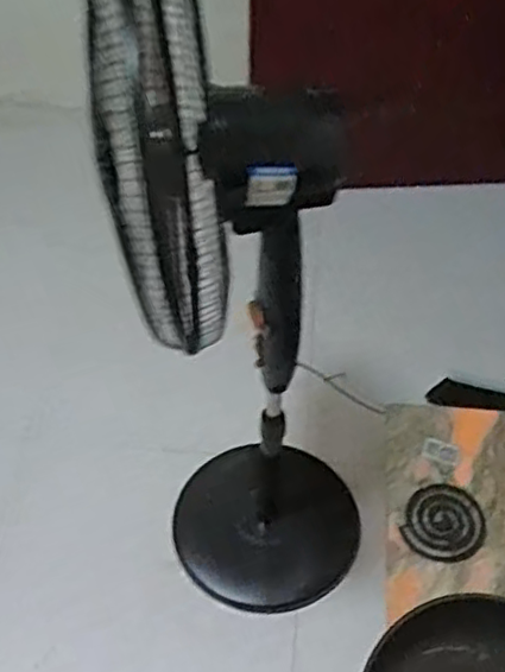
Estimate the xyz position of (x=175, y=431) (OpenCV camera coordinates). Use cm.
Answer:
(-17.2, 21.7, 167.5)

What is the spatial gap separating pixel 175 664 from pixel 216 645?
0.273 feet

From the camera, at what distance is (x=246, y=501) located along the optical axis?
152.2 centimetres

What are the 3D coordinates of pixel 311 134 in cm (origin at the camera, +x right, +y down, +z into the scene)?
(6.4, -20.8, 84.9)

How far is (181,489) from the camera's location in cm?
157.5

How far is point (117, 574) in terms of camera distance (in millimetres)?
1449

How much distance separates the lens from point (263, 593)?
4.614 ft

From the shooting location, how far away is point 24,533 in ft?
5.16

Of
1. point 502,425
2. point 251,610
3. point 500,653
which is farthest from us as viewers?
point 251,610

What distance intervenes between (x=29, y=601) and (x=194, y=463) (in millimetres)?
431

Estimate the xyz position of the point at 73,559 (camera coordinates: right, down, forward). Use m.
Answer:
(-0.359, 0.448, 1.471)

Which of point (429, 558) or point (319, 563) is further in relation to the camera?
point (319, 563)

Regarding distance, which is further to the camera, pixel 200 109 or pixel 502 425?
pixel 502 425

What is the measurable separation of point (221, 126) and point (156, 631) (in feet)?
3.16

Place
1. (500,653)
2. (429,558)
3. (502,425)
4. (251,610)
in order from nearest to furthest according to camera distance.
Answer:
(500,653)
(429,558)
(502,425)
(251,610)

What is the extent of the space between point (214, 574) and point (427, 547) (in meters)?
0.63

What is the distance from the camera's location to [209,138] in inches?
32.08

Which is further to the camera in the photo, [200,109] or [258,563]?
[258,563]

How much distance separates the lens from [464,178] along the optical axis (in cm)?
223.3

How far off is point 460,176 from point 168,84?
165.3cm

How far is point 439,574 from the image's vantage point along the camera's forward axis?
0.91 meters

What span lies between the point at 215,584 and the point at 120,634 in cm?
20.3

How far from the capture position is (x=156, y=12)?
66.9cm
